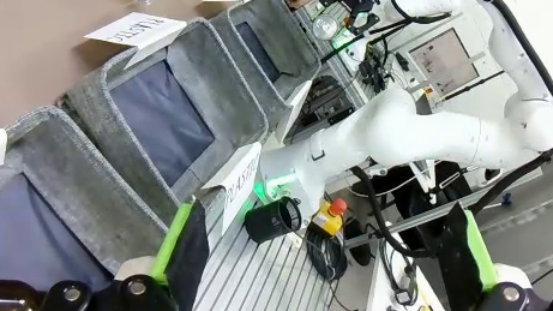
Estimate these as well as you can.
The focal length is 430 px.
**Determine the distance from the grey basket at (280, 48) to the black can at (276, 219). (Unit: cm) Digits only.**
40.3

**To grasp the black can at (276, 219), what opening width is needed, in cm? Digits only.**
7.4

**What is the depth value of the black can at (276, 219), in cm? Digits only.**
93.0

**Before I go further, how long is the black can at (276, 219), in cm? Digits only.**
12.5

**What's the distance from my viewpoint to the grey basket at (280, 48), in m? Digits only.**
1.030

